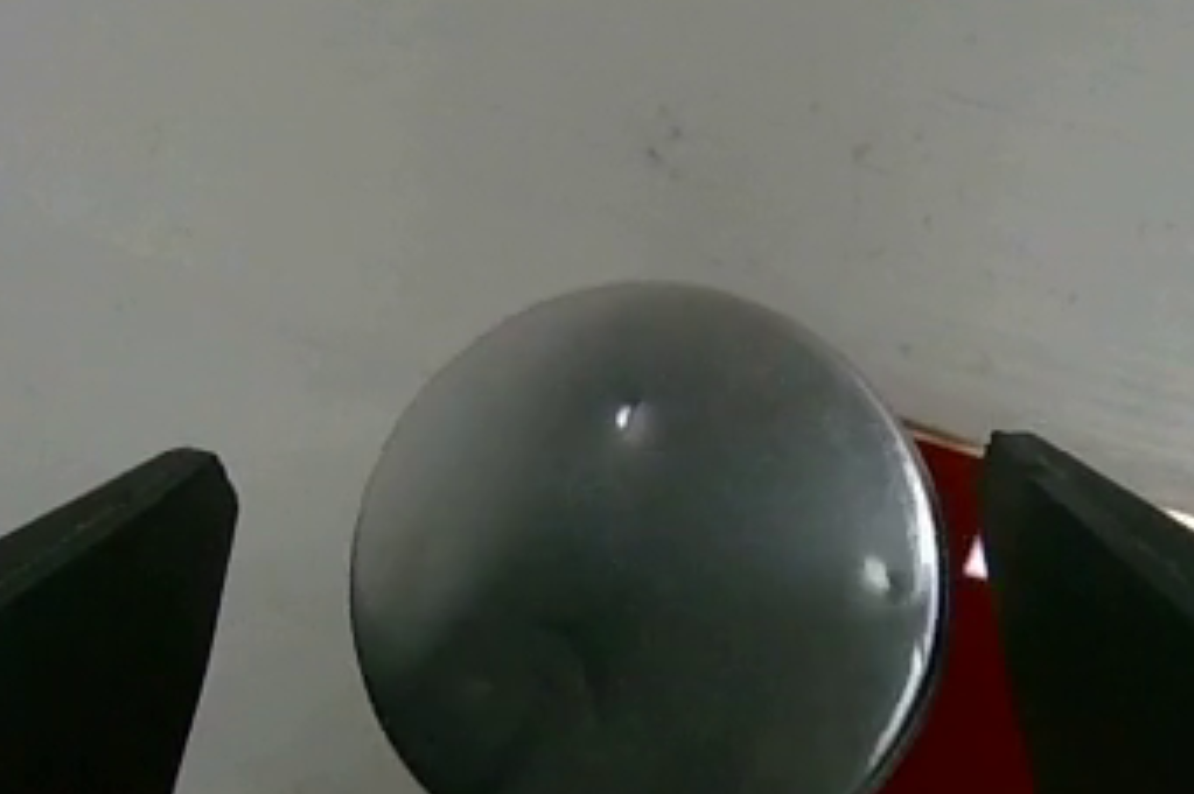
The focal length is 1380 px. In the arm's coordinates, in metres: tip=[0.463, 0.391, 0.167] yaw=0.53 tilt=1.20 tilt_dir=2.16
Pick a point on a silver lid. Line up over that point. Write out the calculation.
Silver lid: pixel (653, 582)
Spot straight below the gripper: (600, 474)
Error right in the picture ≈ 0.007 m
Error up in the picture ≈ -0.013 m
Picture right, in the arm's axes = (cos(yaw), sin(yaw)) = (cos(0.53), sin(0.53)) = (0.863, 0.506)
Picture up, in the arm's axes = (-sin(yaw), cos(yaw)) = (-0.506, 0.863)
Move = error right × picture right + error up × picture up = 0.007 × (0.863, 0.506) + (-0.013) × (-0.506, 0.863) = (0.013, -0.008) m
Goal = tip + move = (0.463, 0.391) + (0.013, -0.008) = (0.476, 0.383) m
Distance to move = √(0.013² + (-0.008)²) = 0.015 m
Lined up before the move (within 0.02 m)? 0.015 < 0.02, so yes
